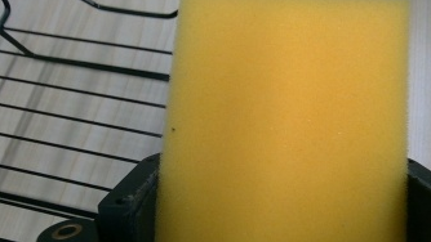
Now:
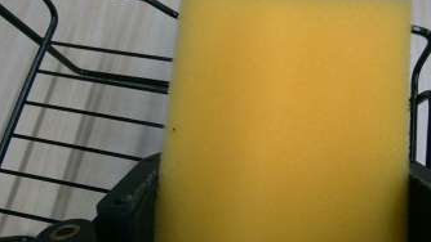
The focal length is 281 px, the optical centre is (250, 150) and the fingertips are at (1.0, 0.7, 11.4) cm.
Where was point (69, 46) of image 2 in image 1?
[26, 33]
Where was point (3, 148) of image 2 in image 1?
out of view
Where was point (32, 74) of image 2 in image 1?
out of view
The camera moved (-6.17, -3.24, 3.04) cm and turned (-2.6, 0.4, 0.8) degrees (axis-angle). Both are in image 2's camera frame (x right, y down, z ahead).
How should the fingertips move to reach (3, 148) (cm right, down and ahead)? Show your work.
Same point in image 1: out of view, so can't triangulate
Depth: about 12.8 cm
Right of the camera = (x - centre x) * depth / focal length = (3 - 250) * 12.8 / 281 = -11.3 cm
Down from the camera = (y - centre y) * depth / focal length = (148 - 150) * 12.8 / 281 = -0.1 cm
From the fingertips = (right, down, depth) - fingertips = (-11.3, -0.1, 12.8) - (1.0, 0.7, 11.4) = (-12.3, -0.8, 1.4) cm
Would closing now pinch that exact spot? no
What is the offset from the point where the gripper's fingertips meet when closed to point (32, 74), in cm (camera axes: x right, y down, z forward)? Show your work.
Same point in image 1: out of view, so can't triangulate
Depth: about 13.6 cm
Right of the camera: about -10.7 cm
Down from the camera: about -3.8 cm
From the fingertips = (right, down, depth) - fingertips = (-10.7, -3.8, 13.6) - (1.0, 0.7, 11.4) = (-11.7, -4.5, 2.2) cm
Would closing now pinch that exact spot? no
